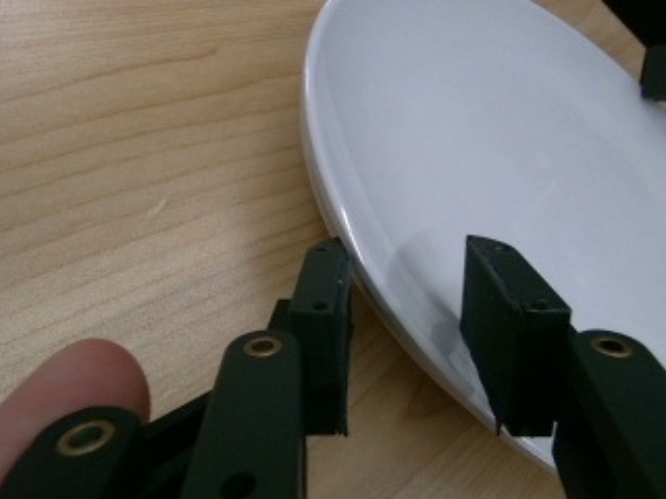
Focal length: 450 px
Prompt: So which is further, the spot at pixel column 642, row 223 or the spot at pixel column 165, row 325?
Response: The spot at pixel column 642, row 223 is the more distant one.

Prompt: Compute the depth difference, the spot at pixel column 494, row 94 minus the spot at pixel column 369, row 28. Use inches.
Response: Roughly 1 in farther from the camera.

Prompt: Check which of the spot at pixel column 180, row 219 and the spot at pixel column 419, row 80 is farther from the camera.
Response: The more distant is the spot at pixel column 419, row 80.

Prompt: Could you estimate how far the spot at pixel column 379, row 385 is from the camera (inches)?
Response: 5 in from the camera.

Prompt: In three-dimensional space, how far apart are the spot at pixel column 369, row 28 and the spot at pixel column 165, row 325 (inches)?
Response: Straight line: 5 in.

